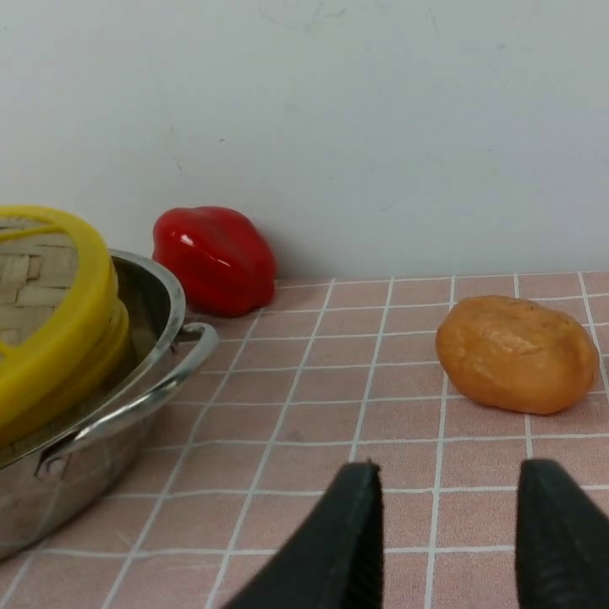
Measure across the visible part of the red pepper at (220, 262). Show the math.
True size ≈ 8.6 cm
Opposite edges: (178, 208), (256, 309)
Size in pixels = sqrt((256 - 178)^2 + (309 - 208)^2) = 128 px
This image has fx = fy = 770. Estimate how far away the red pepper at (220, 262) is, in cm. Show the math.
Depth = focal length * true size / size in pixels = 770 * 8.6 / 128 = 51.7 cm
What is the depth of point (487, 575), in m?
0.315
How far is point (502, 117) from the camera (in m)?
0.507
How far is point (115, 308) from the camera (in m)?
0.384
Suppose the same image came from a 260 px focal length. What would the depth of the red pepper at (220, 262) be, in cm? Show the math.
Depth = focal length * true size / size in pixels = 260 * 8.6 / 128 = 17.5 cm
